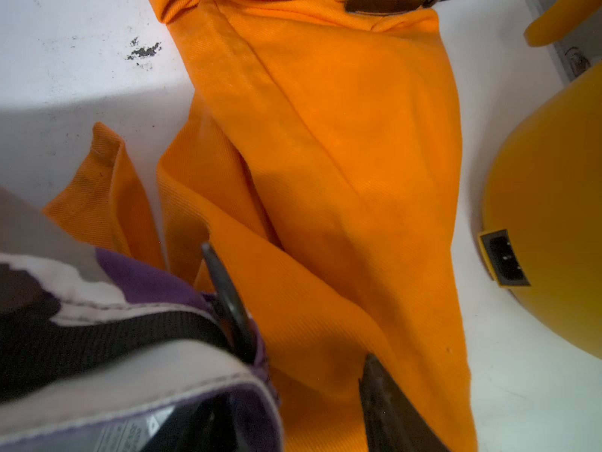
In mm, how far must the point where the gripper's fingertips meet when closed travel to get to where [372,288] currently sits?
46

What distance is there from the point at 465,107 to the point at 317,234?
16.8 cm

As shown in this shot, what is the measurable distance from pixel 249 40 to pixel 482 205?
19.4 centimetres

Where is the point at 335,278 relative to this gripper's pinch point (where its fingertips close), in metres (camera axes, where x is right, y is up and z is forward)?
(0.018, 0.026, 0.029)

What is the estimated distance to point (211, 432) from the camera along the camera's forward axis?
0.226ft

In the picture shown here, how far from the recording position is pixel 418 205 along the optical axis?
0.127 meters

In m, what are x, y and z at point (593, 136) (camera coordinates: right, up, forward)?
(0.123, 0.035, 0.108)

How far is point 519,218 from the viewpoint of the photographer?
0.465 ft

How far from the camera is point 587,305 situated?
0.121 meters

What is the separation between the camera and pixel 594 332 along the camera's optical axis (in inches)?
5.05

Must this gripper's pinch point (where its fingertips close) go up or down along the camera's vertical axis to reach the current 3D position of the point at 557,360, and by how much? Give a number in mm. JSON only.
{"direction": "down", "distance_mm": 29}

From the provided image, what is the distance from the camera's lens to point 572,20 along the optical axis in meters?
0.150

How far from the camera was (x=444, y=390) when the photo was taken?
11.0 cm

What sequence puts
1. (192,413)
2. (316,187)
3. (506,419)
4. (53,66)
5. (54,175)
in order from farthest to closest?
(53,66) > (54,175) > (506,419) > (316,187) > (192,413)

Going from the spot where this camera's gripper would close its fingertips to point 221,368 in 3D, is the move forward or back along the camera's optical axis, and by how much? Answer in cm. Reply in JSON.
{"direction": "back", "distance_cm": 3.5}

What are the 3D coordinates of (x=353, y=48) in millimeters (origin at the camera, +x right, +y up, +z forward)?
(33, 103, 158)

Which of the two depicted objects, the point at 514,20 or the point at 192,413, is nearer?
the point at 192,413

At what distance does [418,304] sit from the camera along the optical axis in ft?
0.377

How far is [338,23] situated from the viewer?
184mm

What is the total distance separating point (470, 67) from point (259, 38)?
171 millimetres

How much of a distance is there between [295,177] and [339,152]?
2.8 cm

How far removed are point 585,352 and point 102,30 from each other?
423mm

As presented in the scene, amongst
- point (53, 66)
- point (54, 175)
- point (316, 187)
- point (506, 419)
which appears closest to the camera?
point (316, 187)

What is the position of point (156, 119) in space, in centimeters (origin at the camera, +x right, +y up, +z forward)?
(-11.3, 7.8, 19.5)

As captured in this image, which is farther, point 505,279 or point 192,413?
point 505,279

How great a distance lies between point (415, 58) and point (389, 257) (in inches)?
4.78
